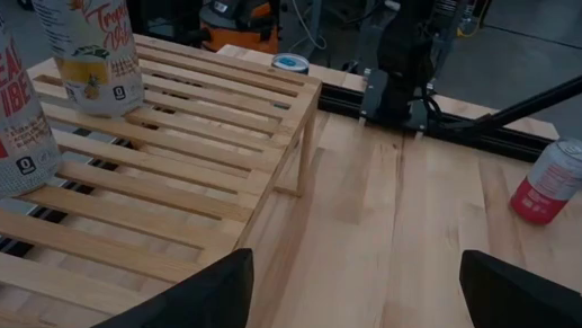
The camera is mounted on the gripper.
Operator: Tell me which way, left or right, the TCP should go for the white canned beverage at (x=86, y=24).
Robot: left
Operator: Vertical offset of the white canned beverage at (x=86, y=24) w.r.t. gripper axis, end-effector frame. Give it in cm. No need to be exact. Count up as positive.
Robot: +9
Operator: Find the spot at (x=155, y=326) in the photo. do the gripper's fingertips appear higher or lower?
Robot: higher
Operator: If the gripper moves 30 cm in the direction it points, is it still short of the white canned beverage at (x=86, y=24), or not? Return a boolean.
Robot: false
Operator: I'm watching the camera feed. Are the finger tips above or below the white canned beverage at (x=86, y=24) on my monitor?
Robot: below
